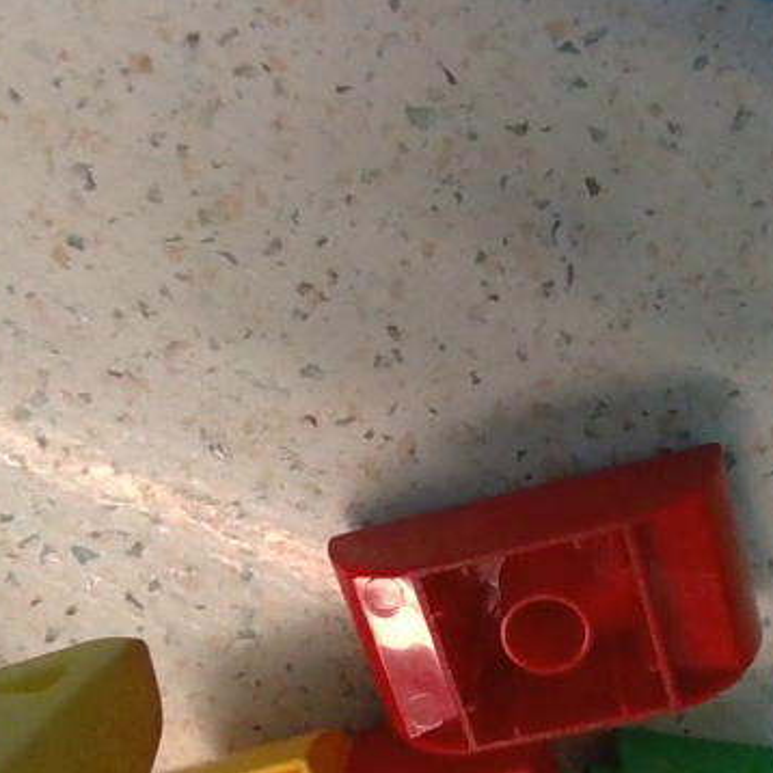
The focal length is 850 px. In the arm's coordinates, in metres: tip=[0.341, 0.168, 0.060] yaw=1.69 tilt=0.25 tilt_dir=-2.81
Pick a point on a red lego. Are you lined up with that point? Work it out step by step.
Red lego: at (573, 605)
Where the gripper would land: (485, 556)
Error right in the image ≈ 0.013 m
Error up in the image ≈ -0.007 m
Image right, in the arm's axes = (cos(yaw), sin(yaw)) = (cos(1.69), sin(1.69)) = (-0.119, 0.993)
Image up, in the arm's axes = (-sin(yaw), cos(yaw)) = (-0.993, -0.119)
Move = error right · image right + error up · image up = 0.013 · (-0.119, 0.993) + (-0.007) · (-0.993, -0.119) = (0.005, 0.014) m
Target = tip + move = (0.341, 0.168) + (0.005, 0.014) = (0.346, 0.182) m
Length of the move = √(0.005² + 0.014²) = 0.015 m
Lined up (within 0.02 m)? 0.015 < 0.02, so yes
